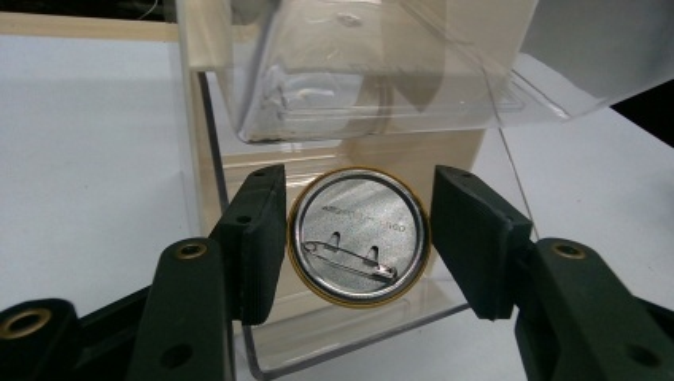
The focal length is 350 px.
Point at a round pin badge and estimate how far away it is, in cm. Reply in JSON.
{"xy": [358, 234], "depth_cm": 10.4}
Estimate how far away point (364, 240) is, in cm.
10.3
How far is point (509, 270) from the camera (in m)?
0.08
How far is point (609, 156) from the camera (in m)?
0.41
